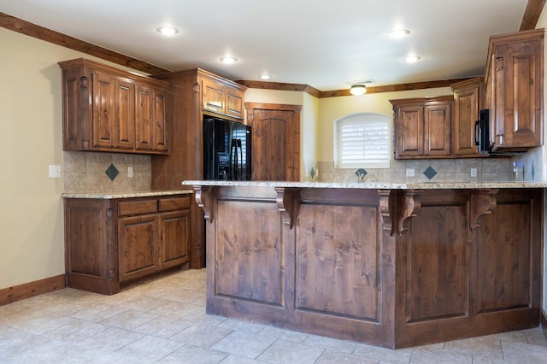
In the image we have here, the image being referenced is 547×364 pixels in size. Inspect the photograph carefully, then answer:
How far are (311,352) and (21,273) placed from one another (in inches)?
109

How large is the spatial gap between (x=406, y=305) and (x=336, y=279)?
482 millimetres

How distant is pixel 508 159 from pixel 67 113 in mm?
5471

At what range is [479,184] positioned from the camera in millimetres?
2465

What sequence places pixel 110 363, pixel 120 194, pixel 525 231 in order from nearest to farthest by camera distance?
pixel 110 363 < pixel 525 231 < pixel 120 194

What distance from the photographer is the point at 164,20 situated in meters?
3.48

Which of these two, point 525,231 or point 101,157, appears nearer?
point 525,231

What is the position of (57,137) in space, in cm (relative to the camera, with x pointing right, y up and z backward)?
(-216, 44, -385)

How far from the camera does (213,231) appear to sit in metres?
3.12

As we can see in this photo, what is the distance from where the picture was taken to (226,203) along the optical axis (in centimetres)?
307

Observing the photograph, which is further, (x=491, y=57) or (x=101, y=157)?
(x=101, y=157)

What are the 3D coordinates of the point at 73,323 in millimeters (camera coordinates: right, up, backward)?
(-1526, -1082, -2945)

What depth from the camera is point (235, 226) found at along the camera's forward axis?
3037mm

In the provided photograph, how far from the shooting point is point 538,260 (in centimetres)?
288

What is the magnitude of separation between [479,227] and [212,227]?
78.4 inches

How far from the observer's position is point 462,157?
5234mm

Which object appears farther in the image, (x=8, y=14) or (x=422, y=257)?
(x=8, y=14)

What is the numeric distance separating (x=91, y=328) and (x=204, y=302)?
3.07ft

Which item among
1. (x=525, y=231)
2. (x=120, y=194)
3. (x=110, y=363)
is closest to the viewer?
(x=110, y=363)

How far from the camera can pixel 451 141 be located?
207 inches

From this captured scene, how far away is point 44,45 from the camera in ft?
12.2

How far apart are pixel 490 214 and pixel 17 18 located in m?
4.22

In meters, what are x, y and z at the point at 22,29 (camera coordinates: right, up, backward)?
(-2.28, 1.39, -3.51)
